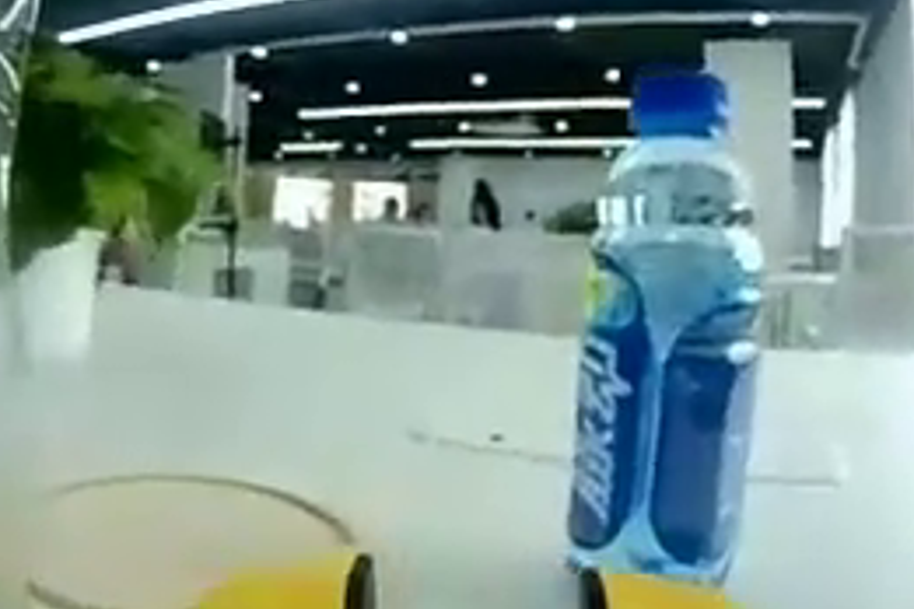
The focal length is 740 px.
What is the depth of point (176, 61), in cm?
491.3
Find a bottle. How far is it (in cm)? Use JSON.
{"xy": [667, 365], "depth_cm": 24.7}
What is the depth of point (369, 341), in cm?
95.9
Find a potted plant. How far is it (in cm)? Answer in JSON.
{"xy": [113, 162], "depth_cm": 59.7}
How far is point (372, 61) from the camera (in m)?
5.158
